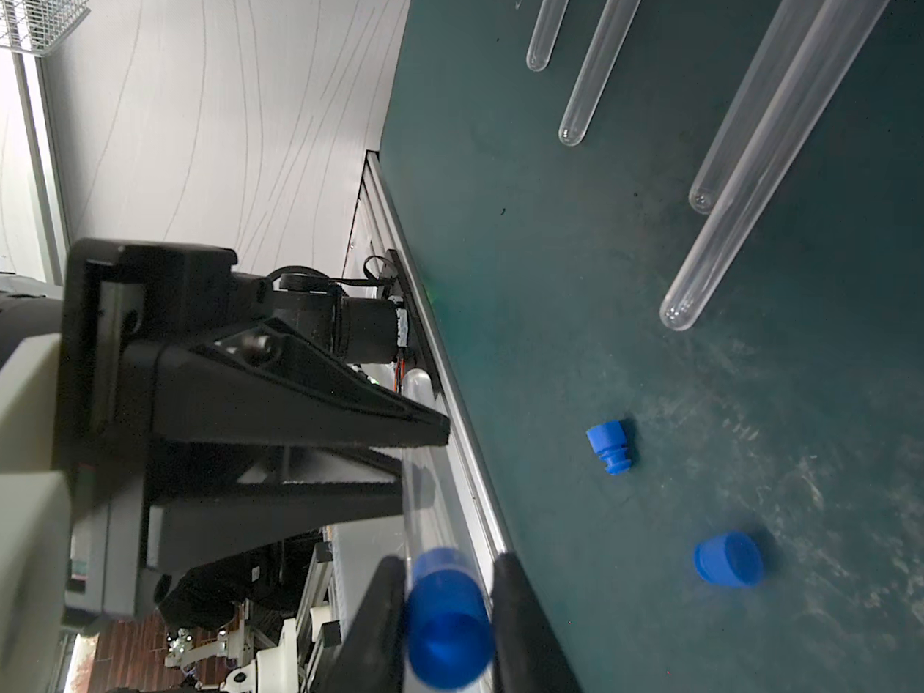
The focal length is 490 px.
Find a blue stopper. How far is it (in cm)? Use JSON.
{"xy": [449, 625], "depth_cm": 7.7}
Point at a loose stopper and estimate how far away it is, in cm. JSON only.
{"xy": [610, 447], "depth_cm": 22.0}
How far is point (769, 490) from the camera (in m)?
0.167
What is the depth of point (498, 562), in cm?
9.3
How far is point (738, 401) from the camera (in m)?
0.179
